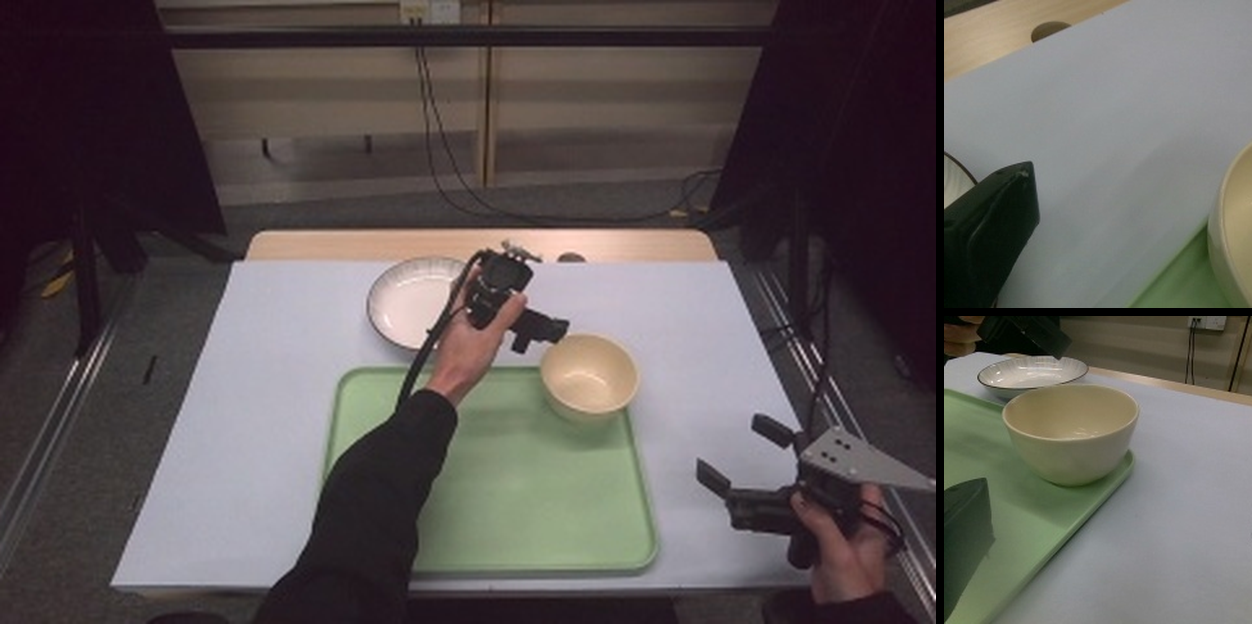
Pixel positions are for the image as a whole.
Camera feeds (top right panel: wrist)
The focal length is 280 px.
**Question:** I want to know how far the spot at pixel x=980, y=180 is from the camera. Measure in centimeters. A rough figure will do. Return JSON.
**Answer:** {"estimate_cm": 20}

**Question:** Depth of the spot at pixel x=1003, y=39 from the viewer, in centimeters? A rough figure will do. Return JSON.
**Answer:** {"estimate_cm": 30}

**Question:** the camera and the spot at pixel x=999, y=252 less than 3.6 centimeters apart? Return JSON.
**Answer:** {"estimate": false}

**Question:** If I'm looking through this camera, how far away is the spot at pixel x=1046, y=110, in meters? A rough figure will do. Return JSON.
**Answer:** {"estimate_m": 0.23}

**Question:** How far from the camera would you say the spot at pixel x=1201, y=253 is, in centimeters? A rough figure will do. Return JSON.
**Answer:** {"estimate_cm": 17}

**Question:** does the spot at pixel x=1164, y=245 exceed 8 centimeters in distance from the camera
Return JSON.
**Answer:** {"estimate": true}

